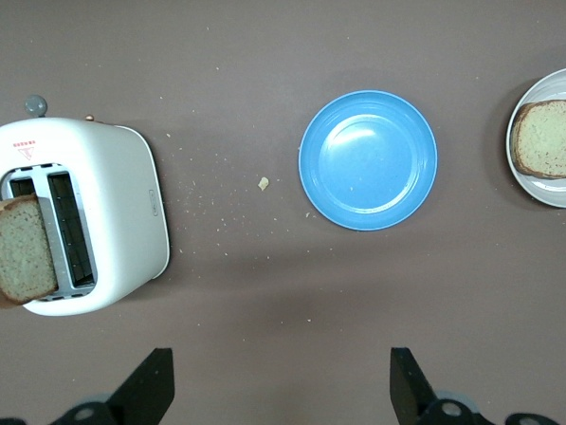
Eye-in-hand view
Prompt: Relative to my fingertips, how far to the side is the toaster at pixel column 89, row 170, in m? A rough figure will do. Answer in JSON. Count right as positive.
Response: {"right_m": -0.22}

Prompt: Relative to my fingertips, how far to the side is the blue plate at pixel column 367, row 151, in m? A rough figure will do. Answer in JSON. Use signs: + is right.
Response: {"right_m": 0.10}

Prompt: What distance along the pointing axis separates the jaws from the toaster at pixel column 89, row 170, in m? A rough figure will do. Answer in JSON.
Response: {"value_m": 0.24}

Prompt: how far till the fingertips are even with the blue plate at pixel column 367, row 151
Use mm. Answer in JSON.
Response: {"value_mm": 387}

